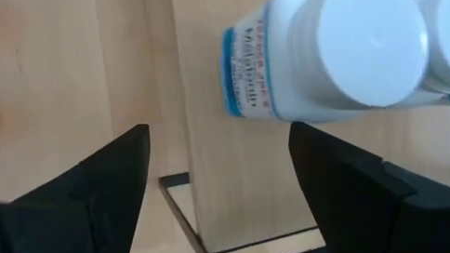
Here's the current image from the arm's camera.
Query: Is the round cap at x=371, y=25 leftward or rightward of the gripper?
Result: right
Query: The bottle at x=325, y=52 within 3.7 centimeters of the fingers' ends? Yes or no?
Result: no
Query: What is the vertical displacement of the round cap at x=371, y=25 from the gripper axis in the gripper's frame? (Unit: centimeters)
Result: 4.3 centimeters up
